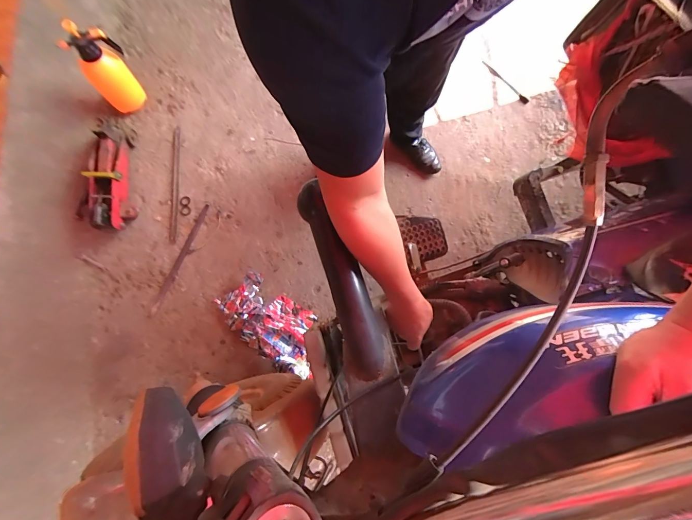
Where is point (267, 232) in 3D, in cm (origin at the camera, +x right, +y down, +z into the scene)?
(-31.6, -11.0, 125.4)

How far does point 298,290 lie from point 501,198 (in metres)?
0.965

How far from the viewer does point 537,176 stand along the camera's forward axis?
103.4cm

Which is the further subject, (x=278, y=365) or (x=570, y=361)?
(x=278, y=365)

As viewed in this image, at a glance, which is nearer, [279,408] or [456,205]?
[279,408]

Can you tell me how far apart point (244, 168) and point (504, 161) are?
114.2cm

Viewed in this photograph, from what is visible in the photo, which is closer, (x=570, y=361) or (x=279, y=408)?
(x=570, y=361)

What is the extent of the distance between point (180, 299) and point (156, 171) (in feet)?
1.723

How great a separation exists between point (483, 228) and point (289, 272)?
83.9 centimetres

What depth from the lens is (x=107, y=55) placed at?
1110 millimetres

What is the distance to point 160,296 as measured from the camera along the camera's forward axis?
3.820ft

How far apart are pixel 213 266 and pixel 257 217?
259 mm

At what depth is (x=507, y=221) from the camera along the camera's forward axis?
1357 millimetres

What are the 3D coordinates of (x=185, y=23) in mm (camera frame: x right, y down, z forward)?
(-734, -1084, 1442)

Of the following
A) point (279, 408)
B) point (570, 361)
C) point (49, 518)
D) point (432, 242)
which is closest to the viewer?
point (570, 361)

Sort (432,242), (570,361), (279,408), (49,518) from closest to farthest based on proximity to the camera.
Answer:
(570,361) < (279,408) < (432,242) < (49,518)

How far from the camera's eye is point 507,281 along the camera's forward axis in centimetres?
75.6

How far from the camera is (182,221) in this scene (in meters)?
1.225

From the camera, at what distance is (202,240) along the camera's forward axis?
123.1cm

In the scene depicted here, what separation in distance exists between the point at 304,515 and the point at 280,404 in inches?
19.95

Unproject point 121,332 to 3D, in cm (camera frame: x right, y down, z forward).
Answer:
(-81.9, 26.6, 113.9)

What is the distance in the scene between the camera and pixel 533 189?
3.396 feet

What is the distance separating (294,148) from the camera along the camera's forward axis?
4.412 feet
